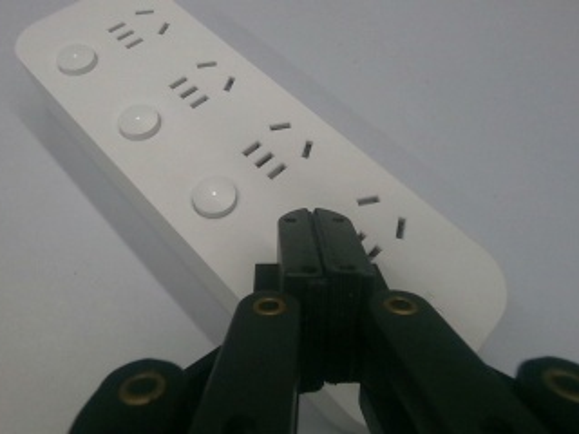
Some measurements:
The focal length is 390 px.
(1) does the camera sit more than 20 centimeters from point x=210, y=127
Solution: no
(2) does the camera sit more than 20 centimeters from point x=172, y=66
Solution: no
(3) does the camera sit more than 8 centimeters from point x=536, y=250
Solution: yes
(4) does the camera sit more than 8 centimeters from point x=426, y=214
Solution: yes
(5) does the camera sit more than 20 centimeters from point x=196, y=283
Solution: no
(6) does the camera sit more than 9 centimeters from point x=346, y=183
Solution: yes
